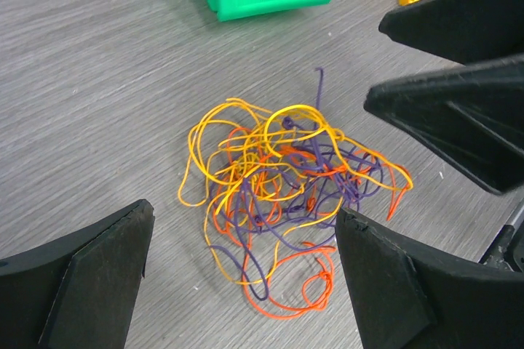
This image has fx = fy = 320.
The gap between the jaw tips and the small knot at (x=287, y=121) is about 15.0 cm.
